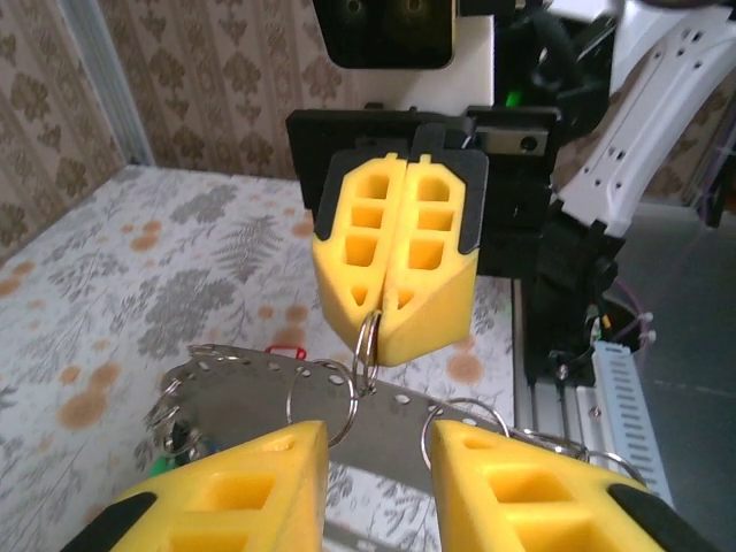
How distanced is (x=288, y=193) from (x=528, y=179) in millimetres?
635

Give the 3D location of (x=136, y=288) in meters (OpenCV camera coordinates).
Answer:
(-0.313, 0.015, 0.592)

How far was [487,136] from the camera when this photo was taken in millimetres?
165

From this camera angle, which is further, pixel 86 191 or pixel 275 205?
pixel 86 191

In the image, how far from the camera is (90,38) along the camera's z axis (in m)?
0.746

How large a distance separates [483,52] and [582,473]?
0.450ft

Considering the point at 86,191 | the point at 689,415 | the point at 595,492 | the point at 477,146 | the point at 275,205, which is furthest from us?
the point at 86,191

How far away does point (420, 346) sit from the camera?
0.130m

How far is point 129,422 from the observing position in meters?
0.445

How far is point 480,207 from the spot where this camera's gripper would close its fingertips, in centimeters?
7.5

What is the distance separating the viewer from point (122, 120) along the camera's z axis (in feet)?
2.759

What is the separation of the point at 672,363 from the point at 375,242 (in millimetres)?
502

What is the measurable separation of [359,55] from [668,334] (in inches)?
21.13

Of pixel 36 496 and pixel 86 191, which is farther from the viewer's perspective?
pixel 86 191

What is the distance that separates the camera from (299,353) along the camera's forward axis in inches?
19.87

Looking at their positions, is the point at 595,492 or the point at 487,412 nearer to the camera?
the point at 595,492

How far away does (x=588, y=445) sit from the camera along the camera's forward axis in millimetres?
423

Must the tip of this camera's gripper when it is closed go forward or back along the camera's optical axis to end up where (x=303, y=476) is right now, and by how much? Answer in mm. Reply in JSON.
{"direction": "back", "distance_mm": 25}

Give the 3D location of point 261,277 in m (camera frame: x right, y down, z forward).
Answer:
(-0.149, 0.001, 0.606)

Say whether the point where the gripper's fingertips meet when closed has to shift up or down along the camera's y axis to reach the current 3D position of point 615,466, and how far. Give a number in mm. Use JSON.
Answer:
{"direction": "down", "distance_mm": 140}

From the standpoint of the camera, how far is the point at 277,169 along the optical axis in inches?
34.14

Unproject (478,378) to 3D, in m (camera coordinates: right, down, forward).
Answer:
(0.115, 0.110, 0.481)

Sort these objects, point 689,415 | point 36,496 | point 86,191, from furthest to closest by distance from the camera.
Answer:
point 86,191 > point 689,415 > point 36,496

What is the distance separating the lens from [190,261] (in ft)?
2.075

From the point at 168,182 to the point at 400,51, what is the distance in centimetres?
75.8

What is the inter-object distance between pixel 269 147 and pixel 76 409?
0.549 m

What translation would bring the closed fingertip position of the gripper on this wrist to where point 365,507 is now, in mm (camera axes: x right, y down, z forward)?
(-8, 164, 289)
